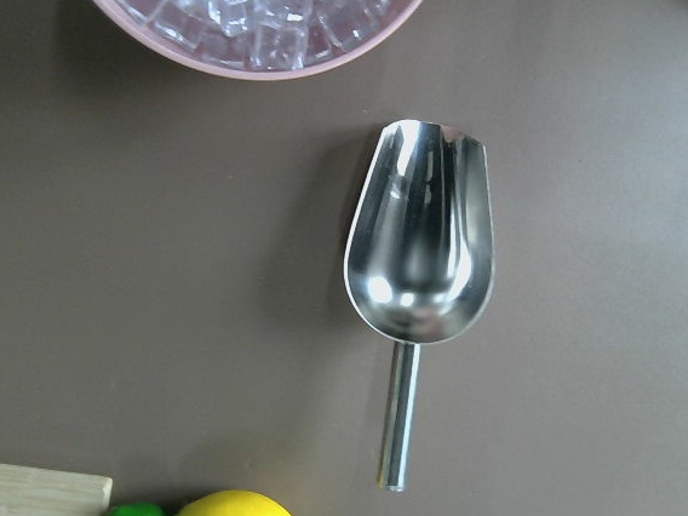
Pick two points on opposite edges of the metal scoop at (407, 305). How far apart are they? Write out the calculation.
True size: about 8.5 cm
Edges: (354, 305), (483, 305)
Size in pixels = 483 - 354 = 129 px
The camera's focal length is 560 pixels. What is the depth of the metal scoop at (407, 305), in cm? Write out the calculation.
Depth = focal length * true size / size in pixels = 560 * 8.5 / 129 = 36.9 cm
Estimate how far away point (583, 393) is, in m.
0.428
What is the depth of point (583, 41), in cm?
39.3
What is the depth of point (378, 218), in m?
0.359
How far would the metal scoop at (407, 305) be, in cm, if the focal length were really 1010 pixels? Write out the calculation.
Depth = focal length * true size / size in pixels = 1010 * 8.5 / 129 = 66.6 cm
